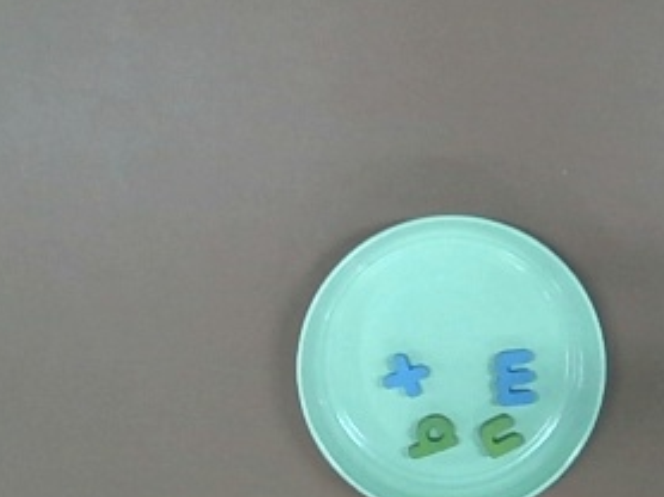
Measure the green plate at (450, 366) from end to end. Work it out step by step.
Physical size ≈ 20.1 cm
Edges: (342, 476), (560, 258)
Apparent size = √((560 - 342)² + (476 - 258)²) = 308 px
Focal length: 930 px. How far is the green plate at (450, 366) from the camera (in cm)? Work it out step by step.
Depth = focal length · physical size / apparent size = 930 · 20.1 / 308 = 60.7 cm
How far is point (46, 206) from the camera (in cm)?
61.2
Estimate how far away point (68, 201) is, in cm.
61.2
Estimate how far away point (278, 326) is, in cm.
62.1
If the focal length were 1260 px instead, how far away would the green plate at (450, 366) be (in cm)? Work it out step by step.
Depth = focal length · physical size / apparent size = 1260 · 20.1 / 308 = 82.2 cm
